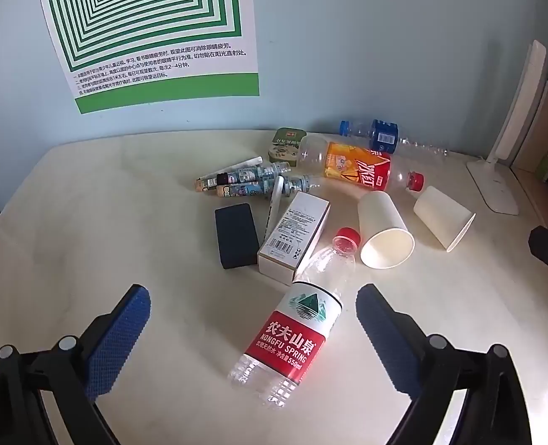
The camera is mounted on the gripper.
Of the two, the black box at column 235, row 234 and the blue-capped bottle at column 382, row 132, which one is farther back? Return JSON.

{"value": "blue-capped bottle"}

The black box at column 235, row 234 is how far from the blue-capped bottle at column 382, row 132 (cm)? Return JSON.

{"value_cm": 33.6}

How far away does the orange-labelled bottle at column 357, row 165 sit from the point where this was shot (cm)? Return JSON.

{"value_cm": 37.8}

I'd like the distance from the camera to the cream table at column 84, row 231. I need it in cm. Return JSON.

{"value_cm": 37.8}

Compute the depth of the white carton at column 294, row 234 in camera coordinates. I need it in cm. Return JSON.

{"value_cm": 30.4}

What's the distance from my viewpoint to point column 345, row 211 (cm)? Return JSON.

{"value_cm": 39.2}

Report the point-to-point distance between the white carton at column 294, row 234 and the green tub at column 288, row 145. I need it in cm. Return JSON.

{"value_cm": 22.6}

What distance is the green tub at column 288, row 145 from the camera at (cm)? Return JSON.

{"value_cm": 46.5}

